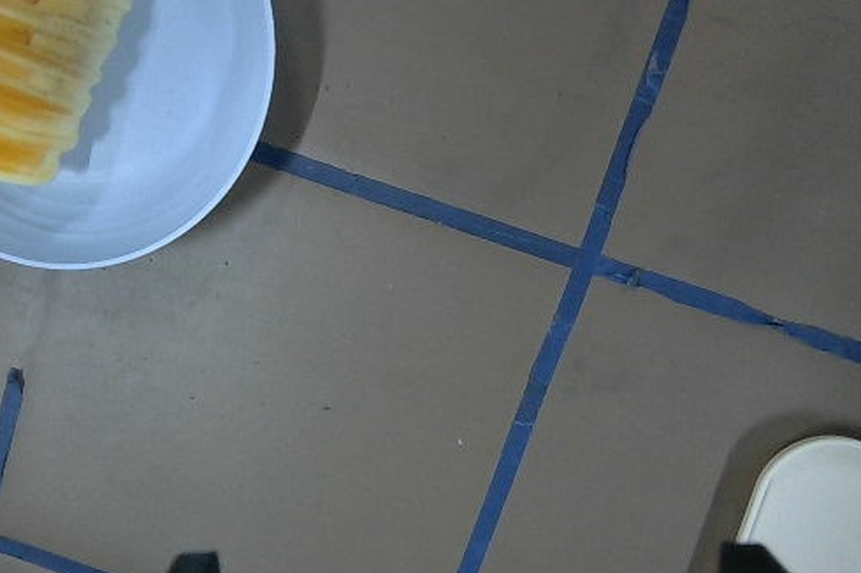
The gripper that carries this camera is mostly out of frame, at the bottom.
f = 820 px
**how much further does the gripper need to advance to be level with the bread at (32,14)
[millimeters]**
Looks like 190 millimeters.

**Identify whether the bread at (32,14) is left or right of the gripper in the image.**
I'm going with left.

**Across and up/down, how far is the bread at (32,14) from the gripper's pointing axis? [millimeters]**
You'd move 165 millimeters to the left and 142 millimeters up.

